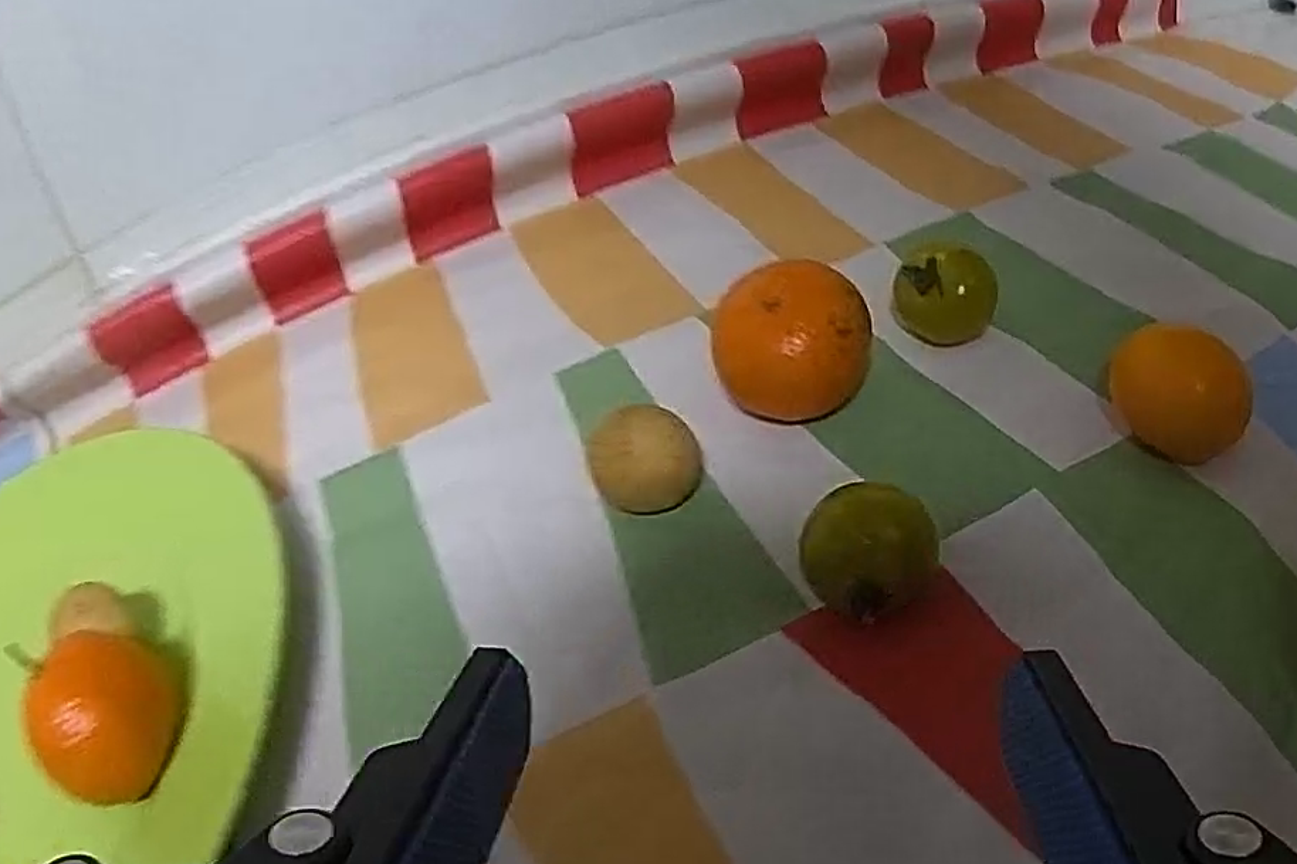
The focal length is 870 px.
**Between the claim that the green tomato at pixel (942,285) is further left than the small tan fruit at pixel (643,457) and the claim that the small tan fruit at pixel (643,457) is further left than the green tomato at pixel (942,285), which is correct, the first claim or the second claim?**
The second claim.

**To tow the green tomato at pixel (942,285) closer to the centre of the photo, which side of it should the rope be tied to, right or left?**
Left.

